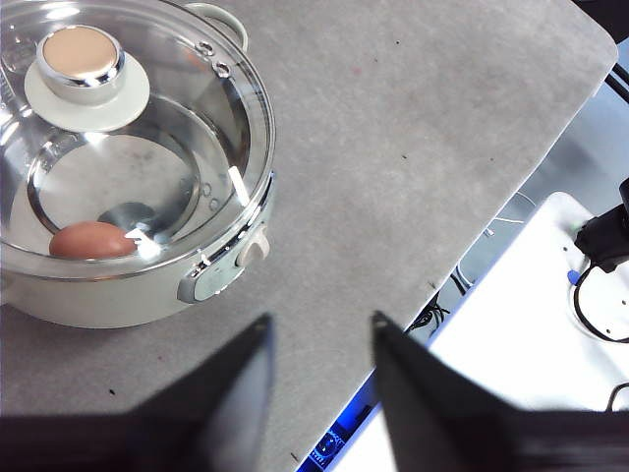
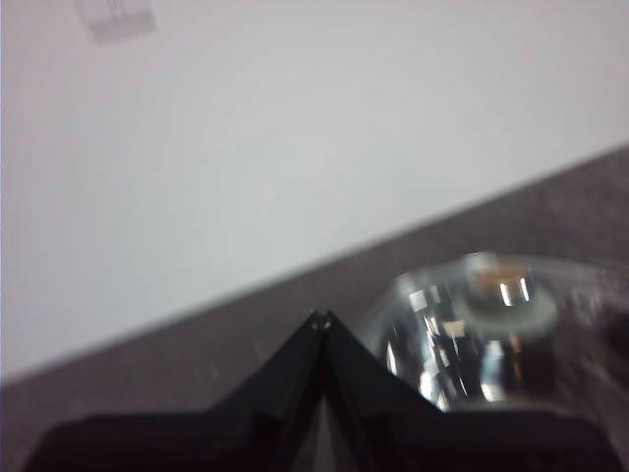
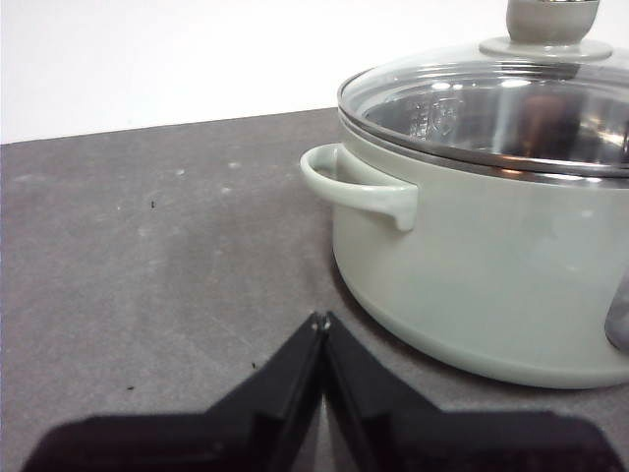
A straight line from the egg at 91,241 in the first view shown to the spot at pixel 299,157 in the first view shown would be 10.3 inches long.
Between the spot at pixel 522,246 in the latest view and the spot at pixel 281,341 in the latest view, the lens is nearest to the spot at pixel 522,246 in the latest view.
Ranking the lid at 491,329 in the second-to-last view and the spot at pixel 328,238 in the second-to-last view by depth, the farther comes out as the spot at pixel 328,238 in the second-to-last view.
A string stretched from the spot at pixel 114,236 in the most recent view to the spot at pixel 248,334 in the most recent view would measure 7.5 inches.
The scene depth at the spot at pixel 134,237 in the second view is 27.4 inches.
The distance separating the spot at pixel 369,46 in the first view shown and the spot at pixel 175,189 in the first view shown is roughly 13.2 inches.
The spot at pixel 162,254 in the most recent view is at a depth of 15.0 inches.
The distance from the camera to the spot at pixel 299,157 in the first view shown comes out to 19.4 inches.
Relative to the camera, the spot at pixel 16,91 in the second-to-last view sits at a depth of 22.2 inches.
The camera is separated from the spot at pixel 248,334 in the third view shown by 11.7 inches.
